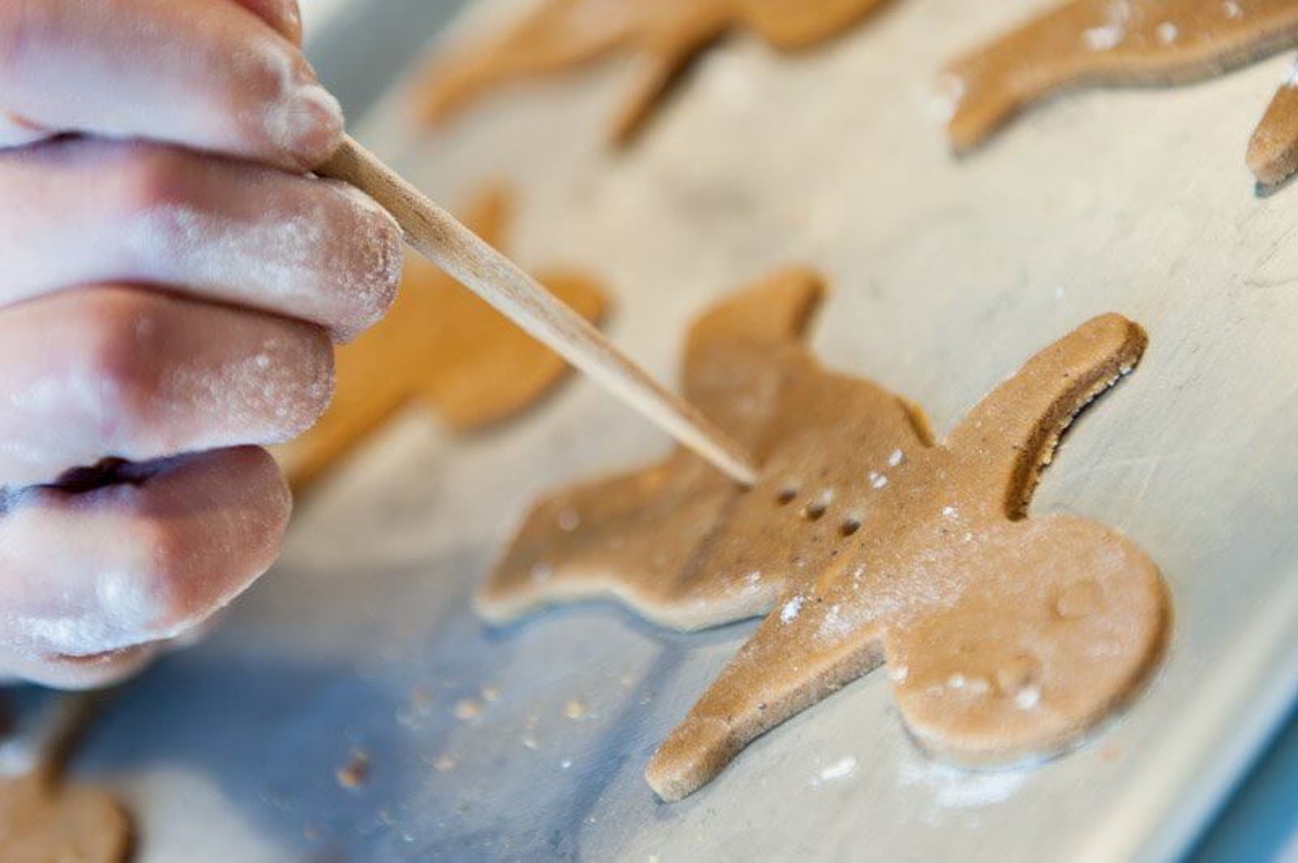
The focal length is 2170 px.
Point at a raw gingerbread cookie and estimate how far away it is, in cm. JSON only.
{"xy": [863, 549], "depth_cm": 27.6}
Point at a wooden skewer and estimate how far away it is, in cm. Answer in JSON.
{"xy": [534, 309], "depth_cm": 28.5}
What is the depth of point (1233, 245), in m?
0.281
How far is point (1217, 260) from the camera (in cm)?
28.1
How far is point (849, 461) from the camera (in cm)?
29.2
